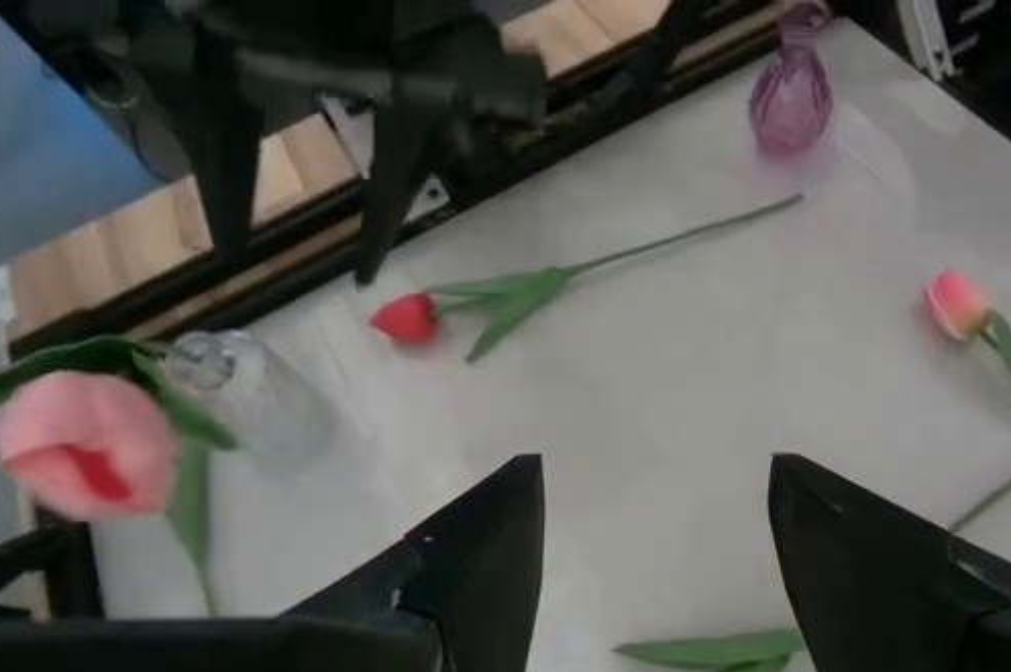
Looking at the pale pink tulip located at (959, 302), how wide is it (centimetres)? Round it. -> 4 cm.
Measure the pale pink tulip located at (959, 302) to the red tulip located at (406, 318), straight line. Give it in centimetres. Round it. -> 37 cm.
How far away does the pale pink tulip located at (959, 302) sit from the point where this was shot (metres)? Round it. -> 0.41 m.
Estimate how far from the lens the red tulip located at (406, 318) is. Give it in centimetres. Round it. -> 47 cm.
